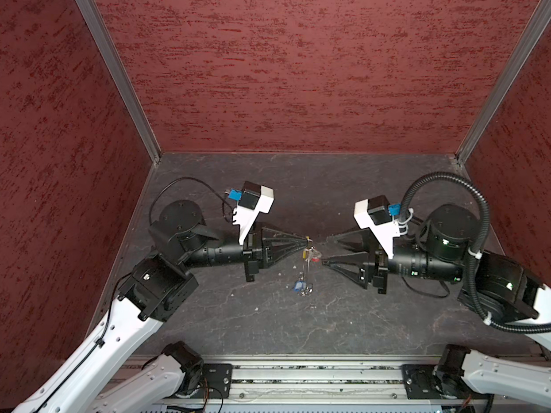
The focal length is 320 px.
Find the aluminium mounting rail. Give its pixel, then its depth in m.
(257, 382), 0.767 m
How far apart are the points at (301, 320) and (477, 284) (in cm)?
52.7
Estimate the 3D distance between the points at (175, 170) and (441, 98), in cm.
97.2
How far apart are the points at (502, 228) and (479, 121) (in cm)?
37.4
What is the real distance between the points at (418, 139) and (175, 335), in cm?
103.5
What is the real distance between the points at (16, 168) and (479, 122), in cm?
131.5
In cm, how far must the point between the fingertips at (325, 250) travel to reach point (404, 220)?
14.6
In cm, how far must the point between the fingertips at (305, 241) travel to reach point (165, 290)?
22.1
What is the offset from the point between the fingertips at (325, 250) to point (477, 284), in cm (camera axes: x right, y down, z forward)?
19.8, 2.7, -9.9
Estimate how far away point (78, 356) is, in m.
0.413
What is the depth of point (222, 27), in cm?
89.0
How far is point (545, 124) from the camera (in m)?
0.877
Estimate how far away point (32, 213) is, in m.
0.686
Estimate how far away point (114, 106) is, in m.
0.998
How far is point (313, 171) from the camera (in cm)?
119.5
